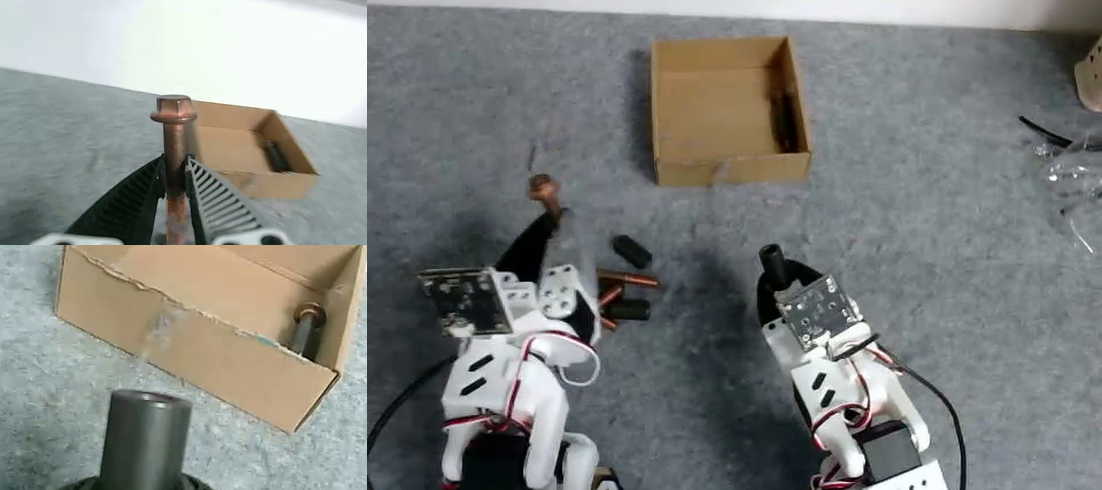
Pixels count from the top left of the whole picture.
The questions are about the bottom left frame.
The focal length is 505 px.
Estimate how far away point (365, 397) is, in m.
0.313
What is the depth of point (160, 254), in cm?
35.4
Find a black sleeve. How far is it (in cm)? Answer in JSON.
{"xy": [144, 449], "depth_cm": 10.8}
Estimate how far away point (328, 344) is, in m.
0.284
